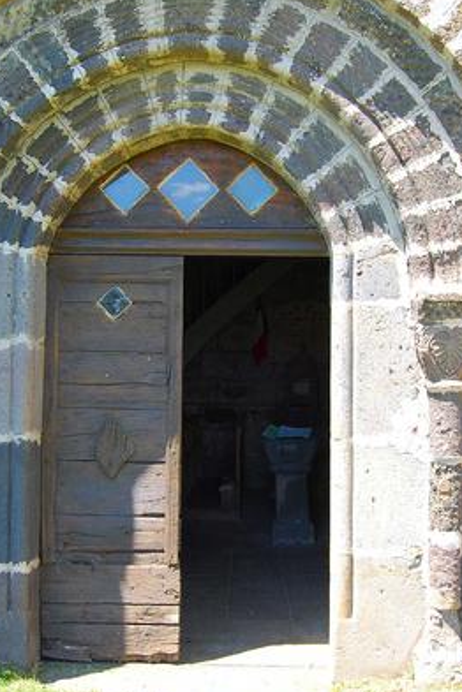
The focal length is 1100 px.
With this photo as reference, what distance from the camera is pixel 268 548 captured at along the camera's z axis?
833cm

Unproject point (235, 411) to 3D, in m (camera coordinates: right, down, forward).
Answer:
(0.04, 0.64, 10.77)

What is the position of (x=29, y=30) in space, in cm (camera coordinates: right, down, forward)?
(-86, -134, 464)

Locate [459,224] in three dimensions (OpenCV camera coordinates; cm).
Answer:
(93, -50, 451)

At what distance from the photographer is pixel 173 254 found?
5.06 m

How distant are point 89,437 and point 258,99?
5.60ft

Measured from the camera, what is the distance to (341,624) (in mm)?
4669

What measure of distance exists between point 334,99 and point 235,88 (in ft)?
1.53

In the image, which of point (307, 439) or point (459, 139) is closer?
point (459, 139)

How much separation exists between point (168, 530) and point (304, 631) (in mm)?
1119

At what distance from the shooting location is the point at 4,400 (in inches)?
188

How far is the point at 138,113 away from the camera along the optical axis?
4.82 metres

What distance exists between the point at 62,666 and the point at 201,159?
2.39 metres

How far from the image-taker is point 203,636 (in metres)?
5.61

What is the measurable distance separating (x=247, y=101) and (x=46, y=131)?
0.89 m

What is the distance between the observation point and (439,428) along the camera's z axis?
4.57 meters

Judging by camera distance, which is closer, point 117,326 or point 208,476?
point 117,326

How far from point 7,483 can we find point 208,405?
6.05m

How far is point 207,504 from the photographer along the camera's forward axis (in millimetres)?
10056

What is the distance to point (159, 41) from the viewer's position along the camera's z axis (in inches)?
184
